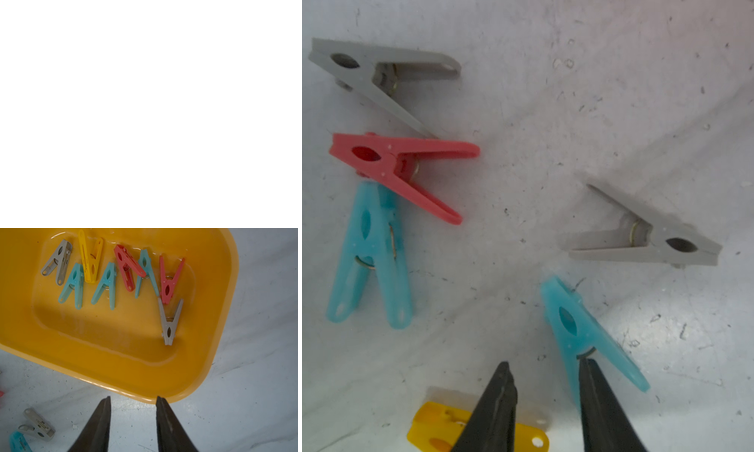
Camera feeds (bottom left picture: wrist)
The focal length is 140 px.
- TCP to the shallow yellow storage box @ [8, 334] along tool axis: 8.8 centimetres.
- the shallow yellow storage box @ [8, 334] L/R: Left.
